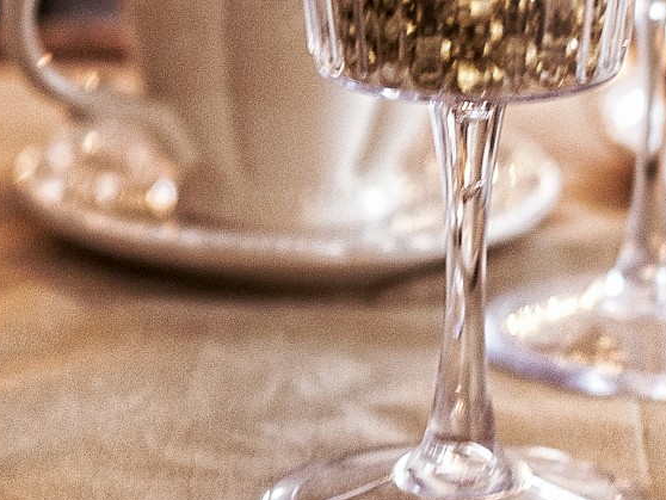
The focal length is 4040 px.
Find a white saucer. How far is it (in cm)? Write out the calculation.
Location: (155, 235)
Edges: (17, 193), (536, 224)
Size in pixels = sqrt((536 - 17)^2 + (224 - 193)^2) = 520 px
Actual size ≈ 13.0 cm
Distance = focal length * actual size / size in pixels = 4040 * 13.0 / 520 = 101.0 cm
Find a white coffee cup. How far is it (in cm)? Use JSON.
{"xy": [227, 66], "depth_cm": 99.3}
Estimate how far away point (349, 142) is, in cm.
99.2
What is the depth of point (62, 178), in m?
1.04
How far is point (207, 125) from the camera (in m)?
1.00
